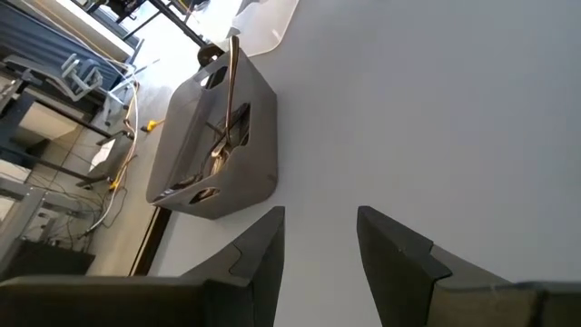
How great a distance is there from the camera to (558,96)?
0.699 ft

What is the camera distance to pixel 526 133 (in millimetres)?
214

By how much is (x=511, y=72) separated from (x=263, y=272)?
276 millimetres

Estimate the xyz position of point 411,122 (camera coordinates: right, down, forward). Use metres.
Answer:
(0.111, -0.042, 0.275)

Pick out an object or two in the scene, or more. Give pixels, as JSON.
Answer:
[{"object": "dark bin", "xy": [213, 136]}]

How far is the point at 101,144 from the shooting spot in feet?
10.500

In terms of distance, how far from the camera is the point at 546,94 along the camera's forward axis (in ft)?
0.716

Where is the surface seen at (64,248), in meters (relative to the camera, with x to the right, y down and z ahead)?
(-1.884, 0.672, 2.388)

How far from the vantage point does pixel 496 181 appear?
21.2 centimetres

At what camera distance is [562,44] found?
22.9 centimetres

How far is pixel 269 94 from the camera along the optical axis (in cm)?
39.7

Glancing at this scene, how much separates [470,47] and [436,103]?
0.065 m

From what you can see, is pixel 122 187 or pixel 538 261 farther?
pixel 122 187

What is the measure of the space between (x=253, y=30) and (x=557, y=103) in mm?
387

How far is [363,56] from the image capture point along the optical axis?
0.353 meters

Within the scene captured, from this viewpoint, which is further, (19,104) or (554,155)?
(19,104)

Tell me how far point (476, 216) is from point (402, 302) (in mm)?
173

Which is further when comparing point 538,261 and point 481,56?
point 481,56
